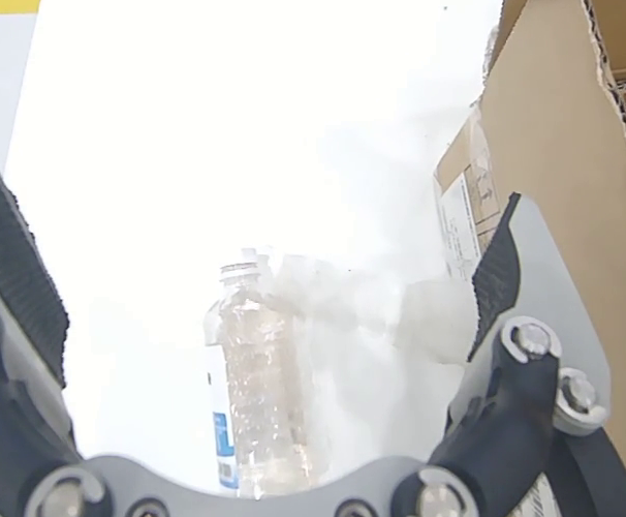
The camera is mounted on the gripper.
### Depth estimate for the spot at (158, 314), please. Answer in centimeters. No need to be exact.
Roughly 41 cm

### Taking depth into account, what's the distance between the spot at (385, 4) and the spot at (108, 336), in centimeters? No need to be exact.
Roughly 37 cm

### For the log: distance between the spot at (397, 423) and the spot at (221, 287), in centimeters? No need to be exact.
Roughly 17 cm

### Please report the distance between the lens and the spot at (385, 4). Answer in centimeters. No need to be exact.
Roughly 41 cm

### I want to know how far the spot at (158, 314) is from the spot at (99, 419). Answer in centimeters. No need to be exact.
Roughly 10 cm

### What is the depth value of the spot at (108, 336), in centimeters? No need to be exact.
Roughly 41 cm

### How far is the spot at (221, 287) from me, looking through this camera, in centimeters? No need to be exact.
Roughly 40 cm

